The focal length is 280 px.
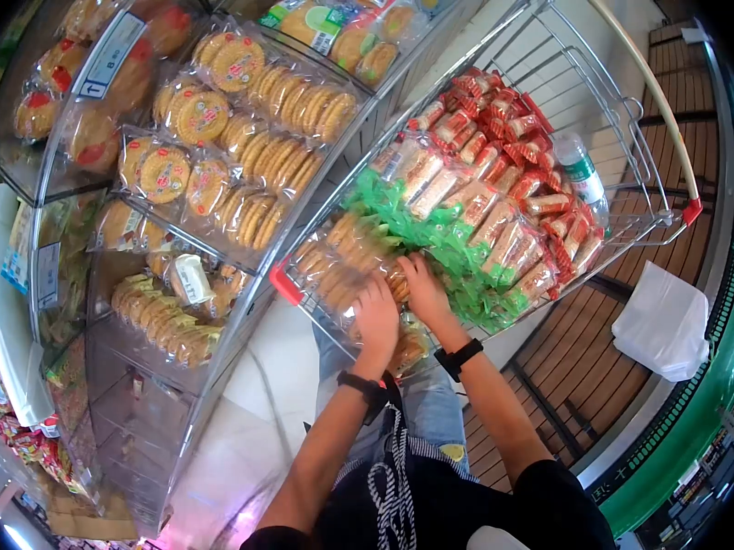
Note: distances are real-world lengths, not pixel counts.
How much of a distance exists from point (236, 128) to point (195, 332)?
37.5cm

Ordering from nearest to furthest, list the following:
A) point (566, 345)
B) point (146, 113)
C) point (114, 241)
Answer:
point (146, 113) < point (114, 241) < point (566, 345)

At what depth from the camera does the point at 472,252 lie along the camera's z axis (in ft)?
1.220

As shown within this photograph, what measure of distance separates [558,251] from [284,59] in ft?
1.703

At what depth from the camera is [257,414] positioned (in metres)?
1.459

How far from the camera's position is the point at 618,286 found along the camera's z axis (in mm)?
943

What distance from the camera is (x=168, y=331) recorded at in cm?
43.4

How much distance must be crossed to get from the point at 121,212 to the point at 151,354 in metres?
0.306

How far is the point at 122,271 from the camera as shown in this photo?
1.372 ft

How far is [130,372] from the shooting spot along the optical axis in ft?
1.987

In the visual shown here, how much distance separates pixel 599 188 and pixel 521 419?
430mm

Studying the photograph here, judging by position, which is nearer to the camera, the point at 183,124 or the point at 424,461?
the point at 183,124

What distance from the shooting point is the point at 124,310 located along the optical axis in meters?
0.417

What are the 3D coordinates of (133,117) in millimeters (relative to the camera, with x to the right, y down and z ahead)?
(-343, -241, 259)

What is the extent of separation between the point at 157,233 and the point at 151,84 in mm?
268

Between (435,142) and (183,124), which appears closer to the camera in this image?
(183,124)

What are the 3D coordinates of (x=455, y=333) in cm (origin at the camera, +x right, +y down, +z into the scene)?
(14.1, 9.1, 42.7)

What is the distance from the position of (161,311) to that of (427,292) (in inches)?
20.10

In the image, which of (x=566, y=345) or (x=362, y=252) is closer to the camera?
(x=362, y=252)

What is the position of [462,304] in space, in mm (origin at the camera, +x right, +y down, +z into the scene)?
(189, 57, 535)

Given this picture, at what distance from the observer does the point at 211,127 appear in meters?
0.327

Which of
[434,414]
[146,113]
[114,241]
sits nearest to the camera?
[146,113]

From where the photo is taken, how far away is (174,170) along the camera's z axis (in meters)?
0.329
